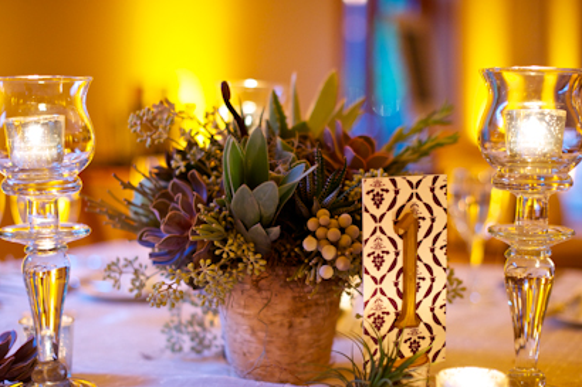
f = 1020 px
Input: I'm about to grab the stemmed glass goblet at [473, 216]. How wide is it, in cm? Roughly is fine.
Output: 7 centimeters.
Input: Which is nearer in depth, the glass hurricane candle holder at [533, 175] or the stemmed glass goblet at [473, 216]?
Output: The glass hurricane candle holder.
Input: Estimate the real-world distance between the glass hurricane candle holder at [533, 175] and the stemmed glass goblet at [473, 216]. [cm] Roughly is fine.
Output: 55 centimeters.
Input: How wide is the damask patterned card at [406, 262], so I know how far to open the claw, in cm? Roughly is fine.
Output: 7 centimeters.
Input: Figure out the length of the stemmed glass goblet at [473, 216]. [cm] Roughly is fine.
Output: 18 centimeters.
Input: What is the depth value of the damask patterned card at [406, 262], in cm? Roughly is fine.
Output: 87 centimeters.
